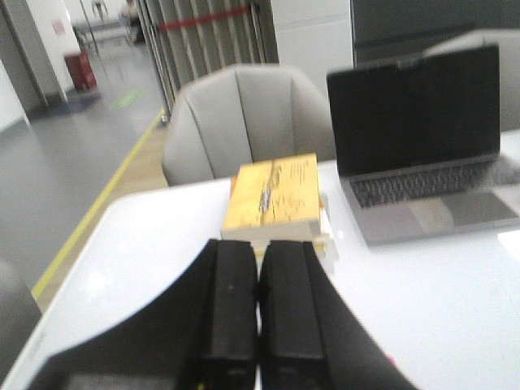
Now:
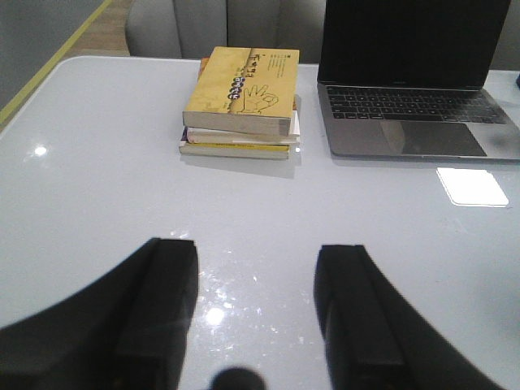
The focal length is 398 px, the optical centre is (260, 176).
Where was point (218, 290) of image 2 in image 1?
hidden
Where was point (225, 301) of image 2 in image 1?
hidden
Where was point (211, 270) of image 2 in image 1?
hidden
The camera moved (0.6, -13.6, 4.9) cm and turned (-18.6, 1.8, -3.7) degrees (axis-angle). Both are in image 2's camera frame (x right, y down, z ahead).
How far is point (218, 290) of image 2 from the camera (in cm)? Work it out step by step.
Match in image 1: hidden, so can't triangulate
Estimated depth ≈ 39.8 cm
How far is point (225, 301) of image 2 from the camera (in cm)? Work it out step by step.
Match in image 1: hidden, so can't triangulate
Estimated depth ≈ 38.9 cm
